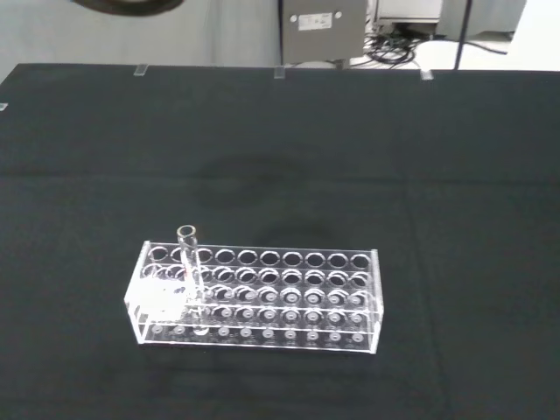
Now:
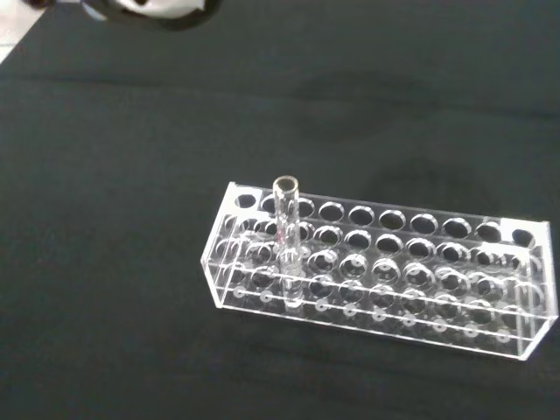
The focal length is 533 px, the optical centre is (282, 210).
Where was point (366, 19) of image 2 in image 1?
[248, 116]
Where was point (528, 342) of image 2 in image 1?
[372, 335]
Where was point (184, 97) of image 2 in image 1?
[101, 183]
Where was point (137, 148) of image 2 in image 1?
[63, 226]
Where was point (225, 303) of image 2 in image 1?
[146, 338]
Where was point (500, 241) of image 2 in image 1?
[345, 265]
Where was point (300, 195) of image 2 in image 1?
[200, 244]
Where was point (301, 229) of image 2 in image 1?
[203, 271]
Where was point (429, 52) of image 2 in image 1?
[298, 139]
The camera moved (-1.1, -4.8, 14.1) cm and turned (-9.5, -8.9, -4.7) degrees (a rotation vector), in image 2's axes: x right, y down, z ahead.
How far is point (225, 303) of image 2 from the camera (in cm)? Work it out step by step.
In image 1: (146, 338)
Lens distortion: small
With the camera's turn undone = (146, 338) rotated by (9.5, 8.9, 4.7) degrees = (228, 237)
Parallax in y = 237 - 303 = -66 px
Pixels from centre = 237 - 210 = 27 px
Depth = (focal length × move down - pixels from centre × move ahead) / parallax = (533 × (-4.8) - 27 × 14.1) / (-66) = (-2558.4 - 380.7) / (-66) = -2939.1 / (-66) = 44.5 cm
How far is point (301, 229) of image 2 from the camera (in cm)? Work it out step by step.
In image 1: (203, 271)
Lens distortion: small
With the camera's turn undone = (203, 271) rotated by (9.5, 8.9, 4.7) degrees = (286, 179)
Parallax in y = 179 - 229 = -50 px
Pixels from centre = 179 - 210 = -31 px
Depth = (focal length × move down - pixels from centre × move ahead) / parallax = (533 × (-4.8) - (-31) × 14.1) / (-50) = (-2558.4 - (-437.1)) / (-50) = -2121.3 / (-50) = 42.4 cm
